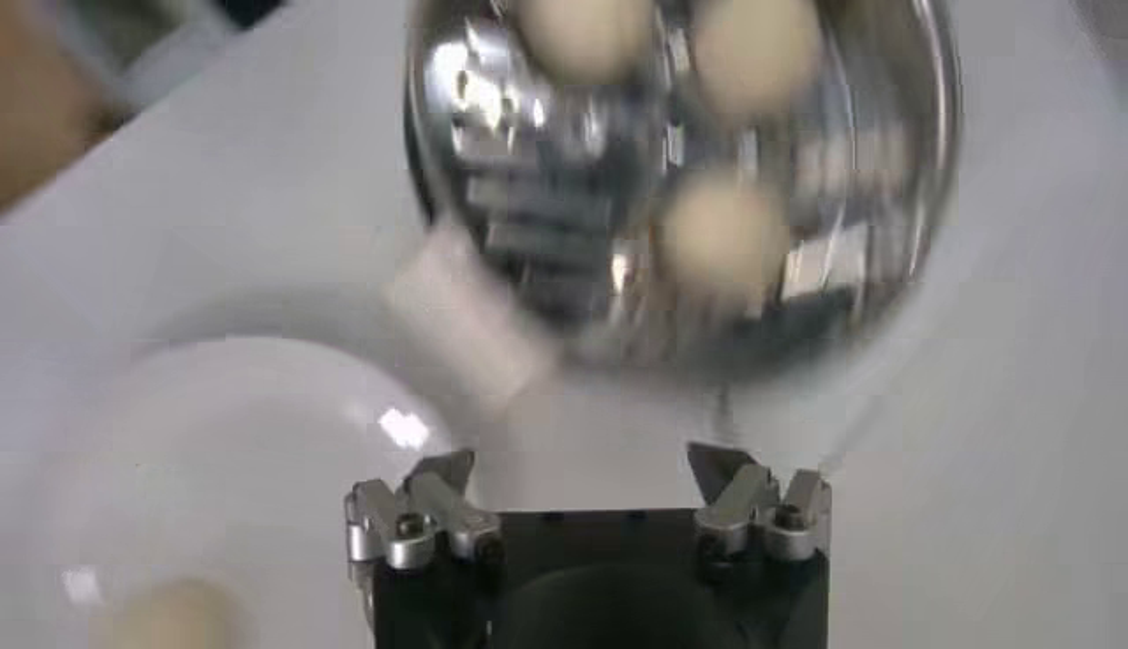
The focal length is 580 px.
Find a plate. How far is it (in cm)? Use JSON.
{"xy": [230, 438], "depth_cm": 41.8}
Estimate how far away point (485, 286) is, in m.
0.268
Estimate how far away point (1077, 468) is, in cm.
63.6
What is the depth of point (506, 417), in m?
0.479
